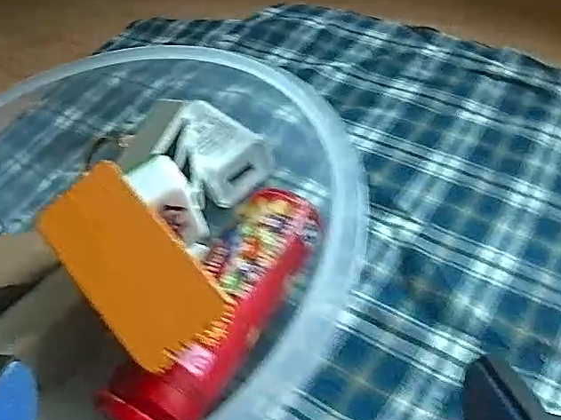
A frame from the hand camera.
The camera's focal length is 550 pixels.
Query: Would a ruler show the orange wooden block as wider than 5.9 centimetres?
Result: No
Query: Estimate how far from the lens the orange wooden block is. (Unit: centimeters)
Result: ~15 centimetres
